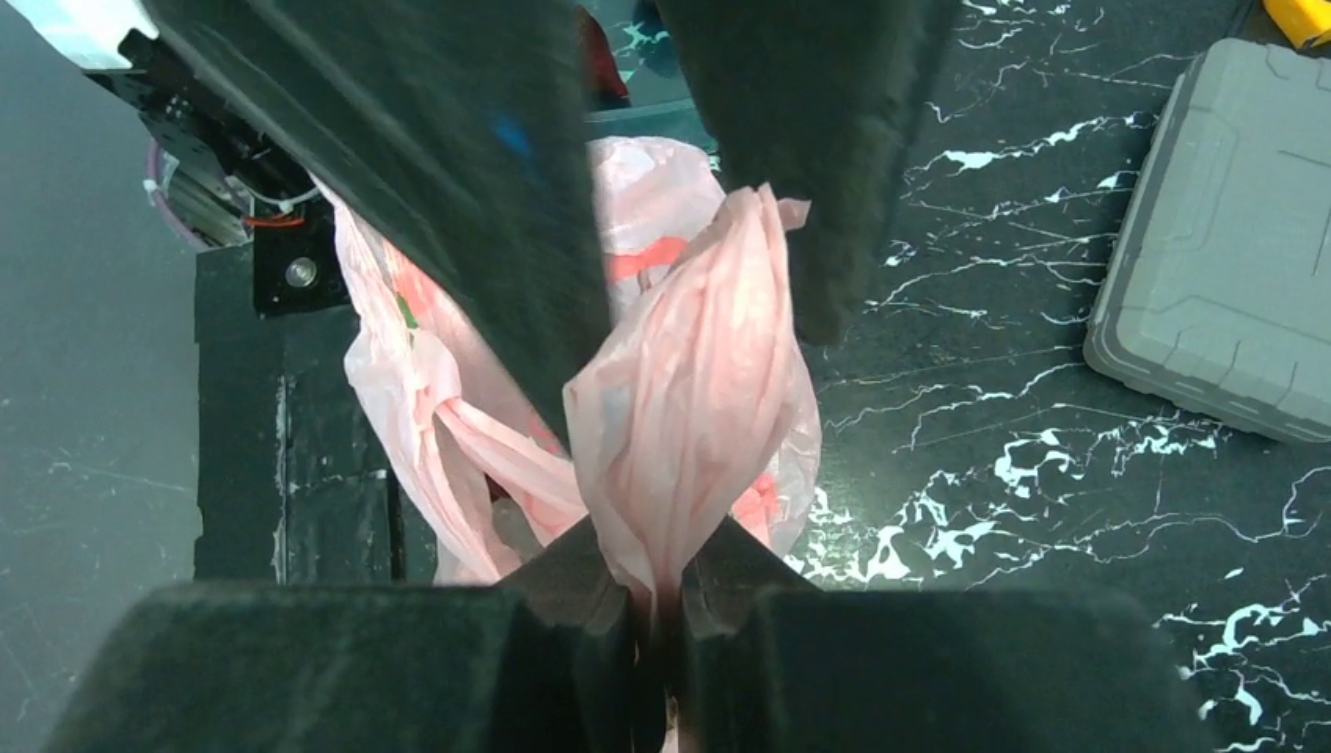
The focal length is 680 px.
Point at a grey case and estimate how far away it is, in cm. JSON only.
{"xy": [1217, 298], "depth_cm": 33.3}
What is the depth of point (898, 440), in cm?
37.7
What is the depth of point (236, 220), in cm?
45.3
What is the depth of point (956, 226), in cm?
40.5
